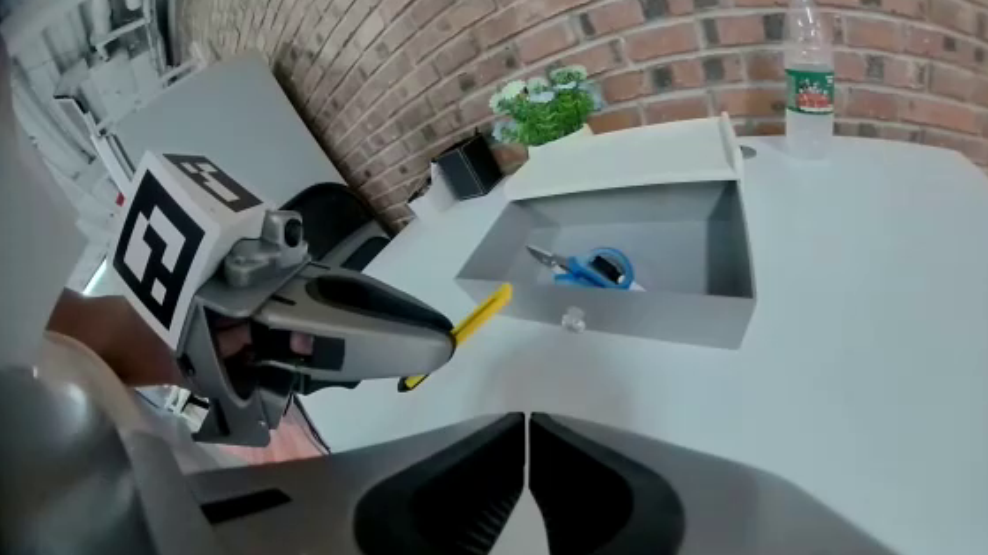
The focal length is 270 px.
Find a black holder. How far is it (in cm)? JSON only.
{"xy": [469, 167], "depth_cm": 52.2}
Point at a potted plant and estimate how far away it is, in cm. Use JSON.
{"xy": [539, 110], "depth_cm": 36.1}
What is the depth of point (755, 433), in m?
0.117
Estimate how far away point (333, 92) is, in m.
0.573
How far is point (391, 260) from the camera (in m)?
0.530
